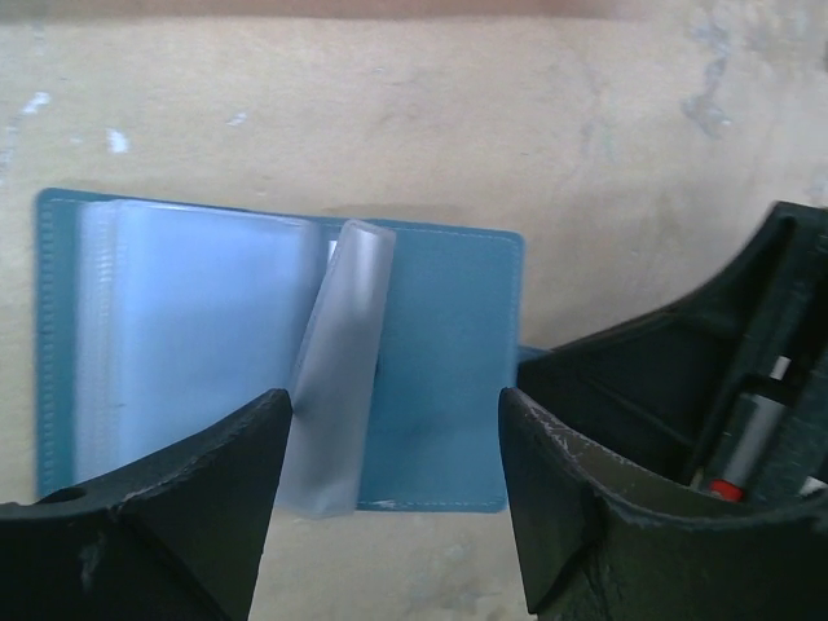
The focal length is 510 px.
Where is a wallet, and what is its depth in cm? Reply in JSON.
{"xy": [176, 307], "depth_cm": 14.7}
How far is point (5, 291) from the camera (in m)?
0.146
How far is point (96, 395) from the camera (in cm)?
14.9
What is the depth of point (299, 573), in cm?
19.4
